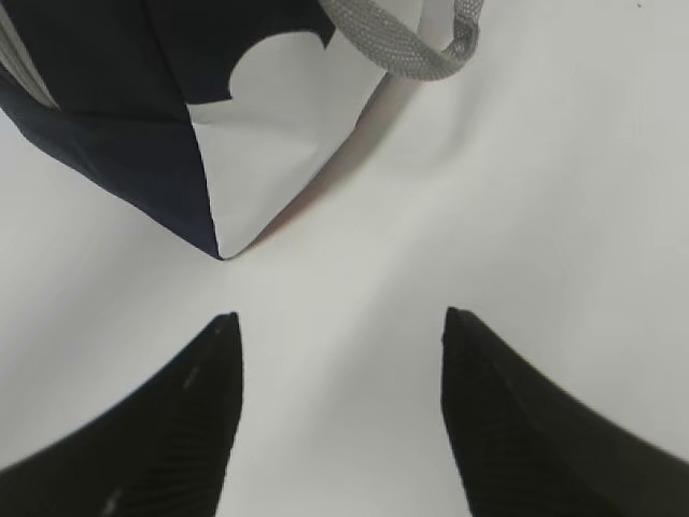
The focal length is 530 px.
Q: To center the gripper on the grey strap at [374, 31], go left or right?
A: Hmm, right.
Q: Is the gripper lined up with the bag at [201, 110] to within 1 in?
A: no
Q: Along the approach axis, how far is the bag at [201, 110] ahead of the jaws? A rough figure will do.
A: Estimated 4 in.
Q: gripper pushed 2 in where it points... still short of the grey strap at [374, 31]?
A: yes
